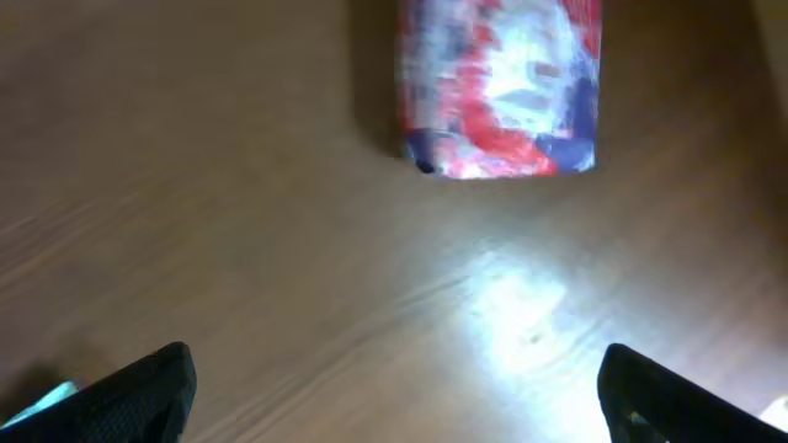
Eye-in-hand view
Would the gripper still be short of the red-purple packet after advancing 100 mm in the direction it points?
1. No
2. Yes
2. Yes
Where does the red-purple packet lie vertically with respect to the gripper's line of approach, according to the wrist camera?
1. 45 mm down
2. 45 mm up
2. 45 mm up
How far left/right must the TCP travel to sit in line with the red-purple packet?
1. 63 mm to the right
2. 63 mm to the left
1. 63 mm to the right
